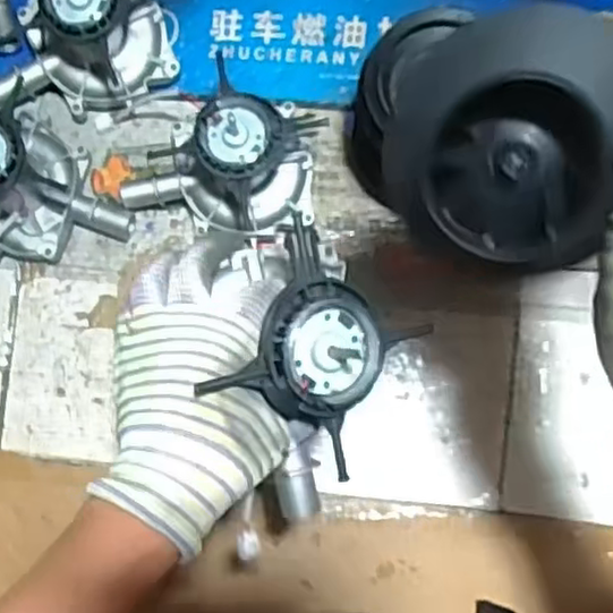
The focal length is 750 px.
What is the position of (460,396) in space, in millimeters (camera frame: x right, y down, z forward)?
(125, 76, 628)

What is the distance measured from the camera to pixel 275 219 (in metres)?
0.624

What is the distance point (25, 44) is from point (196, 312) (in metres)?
0.401

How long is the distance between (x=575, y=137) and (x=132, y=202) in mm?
392

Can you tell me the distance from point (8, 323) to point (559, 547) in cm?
49.5

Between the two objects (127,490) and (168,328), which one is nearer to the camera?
(127,490)

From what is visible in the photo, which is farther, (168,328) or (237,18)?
(237,18)

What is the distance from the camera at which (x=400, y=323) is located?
0.643 m

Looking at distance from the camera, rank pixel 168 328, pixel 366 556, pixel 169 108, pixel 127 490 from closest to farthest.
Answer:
pixel 127 490, pixel 168 328, pixel 366 556, pixel 169 108

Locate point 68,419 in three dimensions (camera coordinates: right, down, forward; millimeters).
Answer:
(-205, 98, 626)

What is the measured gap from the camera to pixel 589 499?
1.957ft

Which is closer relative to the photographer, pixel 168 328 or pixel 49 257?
pixel 168 328

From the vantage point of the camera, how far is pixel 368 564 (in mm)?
599

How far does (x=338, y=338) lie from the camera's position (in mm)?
364

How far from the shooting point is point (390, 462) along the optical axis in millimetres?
615

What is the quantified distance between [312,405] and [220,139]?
10.64 inches

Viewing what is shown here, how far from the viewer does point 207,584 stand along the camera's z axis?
1.920 ft

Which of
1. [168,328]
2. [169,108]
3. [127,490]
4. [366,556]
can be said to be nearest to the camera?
[127,490]

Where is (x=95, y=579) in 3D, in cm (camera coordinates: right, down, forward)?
(-9.5, 12.3, 32.1)

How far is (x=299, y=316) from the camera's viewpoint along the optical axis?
0.356 m

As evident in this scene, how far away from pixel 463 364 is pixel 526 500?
120 millimetres

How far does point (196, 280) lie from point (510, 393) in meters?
0.338

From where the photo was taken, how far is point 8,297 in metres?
0.642
